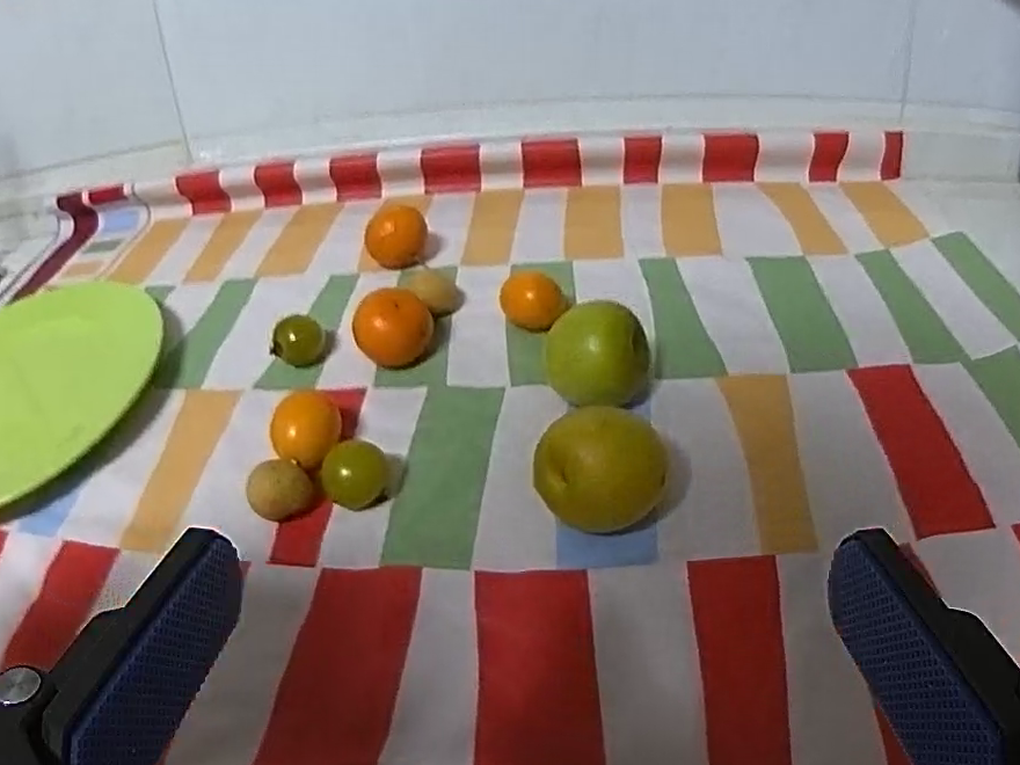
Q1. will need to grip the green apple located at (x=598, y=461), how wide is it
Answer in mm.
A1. Something like 49 mm.

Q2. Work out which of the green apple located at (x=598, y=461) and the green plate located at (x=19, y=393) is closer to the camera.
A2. Looks like the green apple.

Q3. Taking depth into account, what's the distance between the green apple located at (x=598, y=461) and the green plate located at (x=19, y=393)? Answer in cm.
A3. Just about 35.8 cm.

